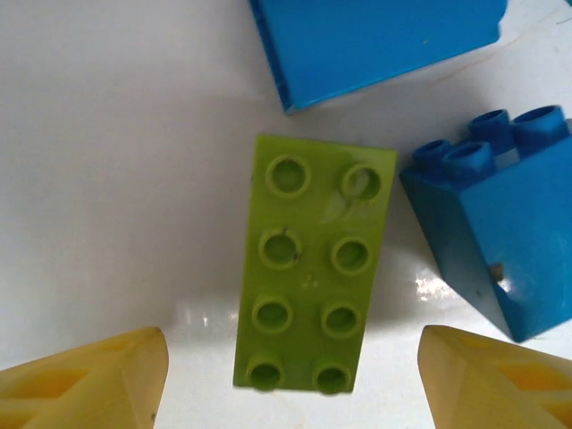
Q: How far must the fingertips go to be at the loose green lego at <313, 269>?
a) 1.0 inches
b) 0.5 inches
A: a) 1.0 inches
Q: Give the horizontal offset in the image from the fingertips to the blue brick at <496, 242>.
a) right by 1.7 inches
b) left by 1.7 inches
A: a) right by 1.7 inches
